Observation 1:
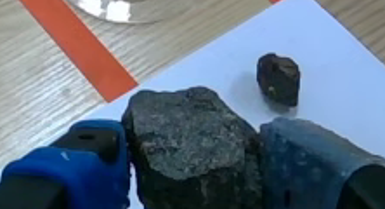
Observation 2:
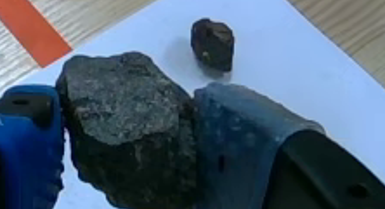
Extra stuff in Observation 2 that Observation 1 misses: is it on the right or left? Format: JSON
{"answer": "right"}
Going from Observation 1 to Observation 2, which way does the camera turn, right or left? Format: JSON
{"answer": "right"}
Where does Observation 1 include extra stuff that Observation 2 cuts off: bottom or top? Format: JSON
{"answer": "top"}
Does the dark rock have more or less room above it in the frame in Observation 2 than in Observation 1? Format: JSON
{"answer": "less"}
